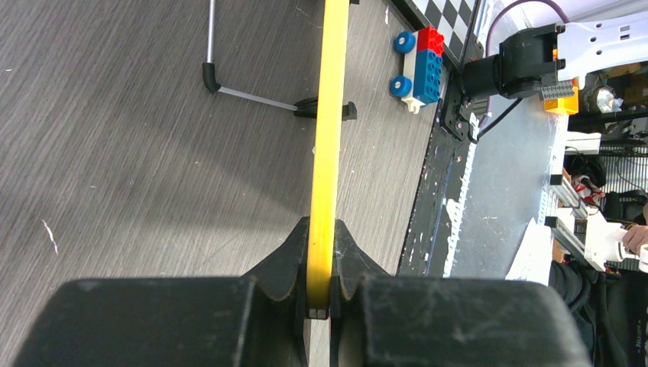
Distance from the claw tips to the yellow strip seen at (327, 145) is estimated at 6.6 cm.
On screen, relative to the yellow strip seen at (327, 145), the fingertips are lower.
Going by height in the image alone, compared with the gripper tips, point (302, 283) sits lower.
